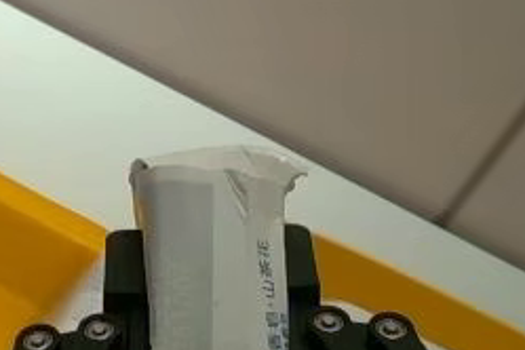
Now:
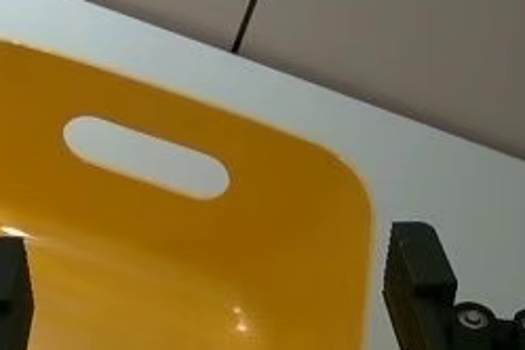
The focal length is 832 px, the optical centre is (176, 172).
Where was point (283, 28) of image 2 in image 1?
[500, 215]
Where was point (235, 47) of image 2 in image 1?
[443, 220]
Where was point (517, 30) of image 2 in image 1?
out of view
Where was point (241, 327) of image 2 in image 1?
out of view
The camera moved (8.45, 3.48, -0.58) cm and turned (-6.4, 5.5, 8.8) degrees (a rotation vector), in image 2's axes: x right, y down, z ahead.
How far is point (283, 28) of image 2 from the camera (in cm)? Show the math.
Same point in image 1: (500, 215)
Lens distortion: small
Without the rotation = (500, 215) rotated by (6.4, -5.5, -8.8) degrees = (408, 80)
Disparity in x = 408 - 283 = 125 px
Pixels from centre = 408 - 176 = 232 px
Depth = (focal length * move right - pixels from centre * move ahead) / disparity = (832 * 8.45 - 232 * (-0.58)) / 125 = (7030.4 - (-134.56)) / 125 = 7164.96 / 125 = 57.3 cm
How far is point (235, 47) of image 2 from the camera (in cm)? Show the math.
Same point in image 1: (443, 220)
Lens distortion: small
Without the rotation = (443, 220) rotated by (6.4, -5.5, -8.8) degrees = (355, 93)
Disparity in x = 355 - 235 = 120 px
Pixels from centre = 355 - 176 = 179 px
Depth = (focal length * move right - pixels from centre * move ahead) / disparity = (832 * 8.45 - 179 * (-0.58)) / 120 = (7030.4 - (-103.82)) / 120 = 7134.22 / 120 = 59.5 cm
